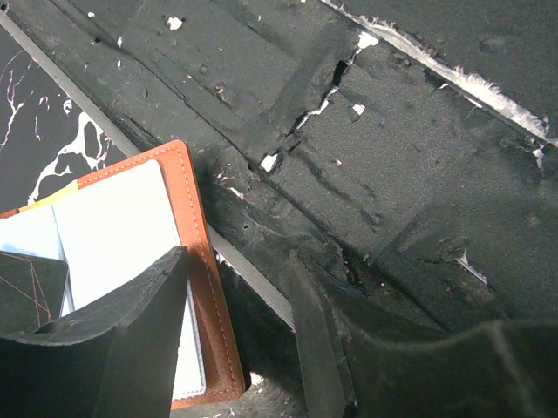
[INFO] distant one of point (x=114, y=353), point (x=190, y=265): point (x=190, y=265)
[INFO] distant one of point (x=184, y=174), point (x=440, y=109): point (x=184, y=174)
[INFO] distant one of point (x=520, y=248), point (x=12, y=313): point (x=12, y=313)
